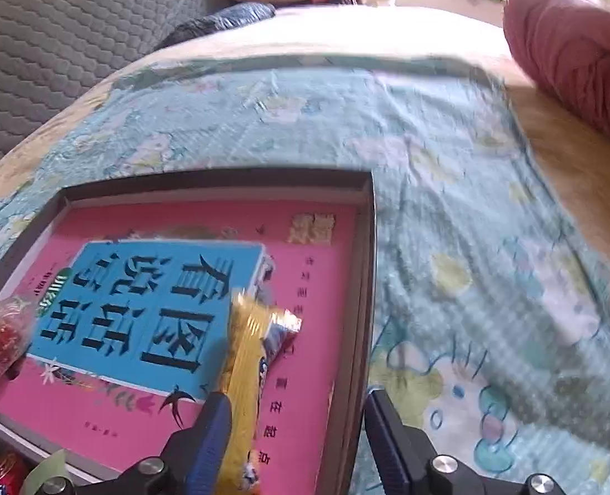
which nearer the spot at column 470, row 301 vs the yellow snack bar at pixel column 246, row 395 ... The yellow snack bar at pixel column 246, row 395
the spot at column 106, row 421 depth from viewpoint ... 14 centimeters
estimated 3D distance, the yellow snack bar at pixel column 246, row 395 to the spot at column 36, row 378 ... 16 centimeters
farther one between the tray at pixel column 364, row 312 and the spot at column 357, row 117 ... The spot at column 357, row 117
